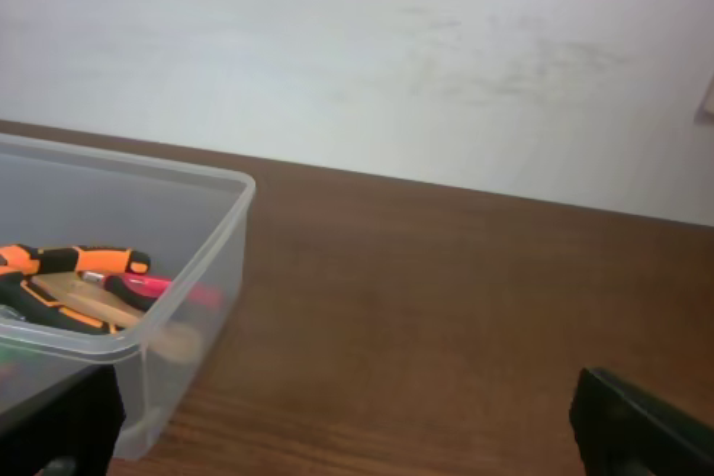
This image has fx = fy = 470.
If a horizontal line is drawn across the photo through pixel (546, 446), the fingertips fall above it.
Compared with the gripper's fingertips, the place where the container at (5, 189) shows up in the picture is higher.
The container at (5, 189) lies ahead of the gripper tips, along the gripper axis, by 288 millimetres.
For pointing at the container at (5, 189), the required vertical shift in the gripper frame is down.
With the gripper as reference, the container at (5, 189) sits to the left.
